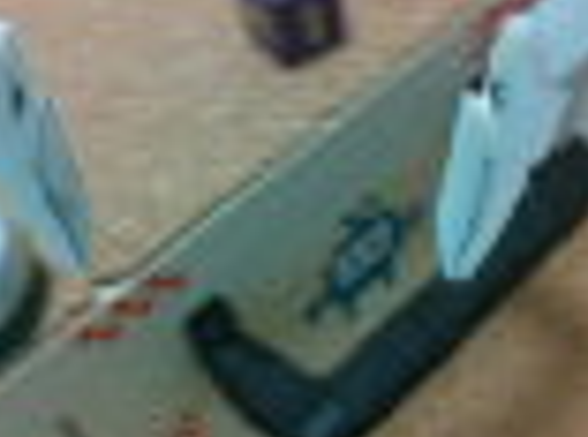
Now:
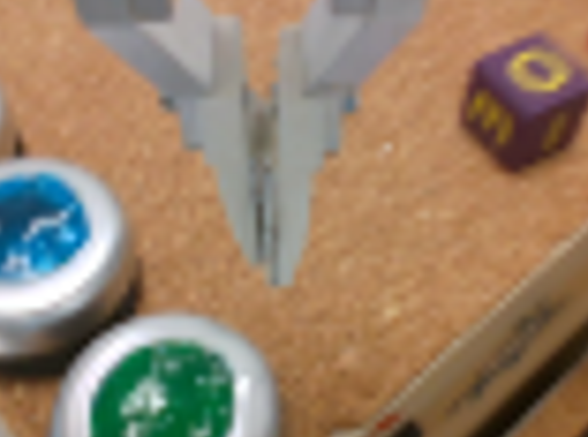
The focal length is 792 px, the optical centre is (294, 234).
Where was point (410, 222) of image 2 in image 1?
[194, 118]
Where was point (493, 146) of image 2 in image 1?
[272, 48]
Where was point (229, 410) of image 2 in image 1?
out of view
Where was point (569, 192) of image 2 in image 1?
[340, 76]
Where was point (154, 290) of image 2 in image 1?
out of view
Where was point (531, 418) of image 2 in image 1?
hidden
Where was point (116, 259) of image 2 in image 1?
out of view
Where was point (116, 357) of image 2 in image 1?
out of view
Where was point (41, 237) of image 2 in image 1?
out of view
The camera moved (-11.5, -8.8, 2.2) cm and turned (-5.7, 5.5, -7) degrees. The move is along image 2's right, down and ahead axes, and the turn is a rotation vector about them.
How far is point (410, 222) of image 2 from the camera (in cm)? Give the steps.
Match in image 1: (194, 118)
Lens distortion: small
With the camera's turn undone = (194, 118) rotated by (5.7, -5.5, 7) degrees = (133, 17)
Parallax in x = 133 - 410 = -277 px
Pixels from centre = 133 - 294 = -161 px
Depth = (focal length * move right - pixels from centre * move ahead) / parallax = (792 * (-11.5) - (-161) * 2.2) / (-277) = (-9108 - (-354.2)) / (-277) = -8753.8 / (-277) = 31.6 cm
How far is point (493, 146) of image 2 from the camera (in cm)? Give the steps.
Match in image 1: (272, 48)
Lens distortion: small
With the camera's turn undone = (272, 48) rotated by (5.7, -5.5, 7) degrees = (223, -45)
Parallax in x = 223 - 493 = -270 px
Pixels from centre = 223 - 294 = -71 px
Depth = (focal length * move right - pixels from centre * move ahead) / parallax = (792 * (-11.5) - (-71) * 2.2) / (-270) = (-9108 - (-156.2)) / (-270) = -8951.8 / (-270) = 33.2 cm
